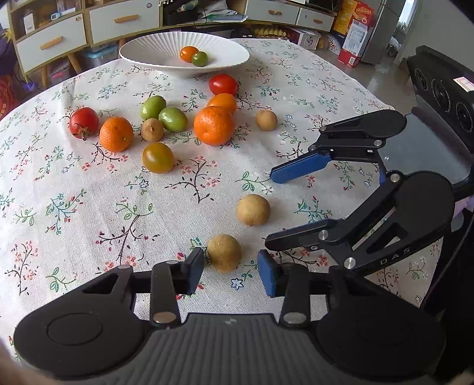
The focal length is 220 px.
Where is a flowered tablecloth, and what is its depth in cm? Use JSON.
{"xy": [89, 207], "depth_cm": 17.2}
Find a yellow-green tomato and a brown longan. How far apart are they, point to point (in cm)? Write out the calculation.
Yellow-green tomato: pixel (158, 157), depth ~ 18.5 cm
Brown longan: pixel (224, 252), depth ~ 14.9 cm
Gap in the image plane ~ 9.5 cm
Depth gap = 18.5 - 14.9 = 3.6 cm
Distance = sqrt(gap in the image plane**2 + depth gap**2) = sqrt(9.5**2 + 3.6**2) = 10.2 cm
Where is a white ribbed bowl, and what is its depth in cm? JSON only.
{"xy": [148, 50], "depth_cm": 29.3}
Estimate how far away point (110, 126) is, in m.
0.184
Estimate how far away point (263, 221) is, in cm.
17.5
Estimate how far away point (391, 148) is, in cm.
12.7
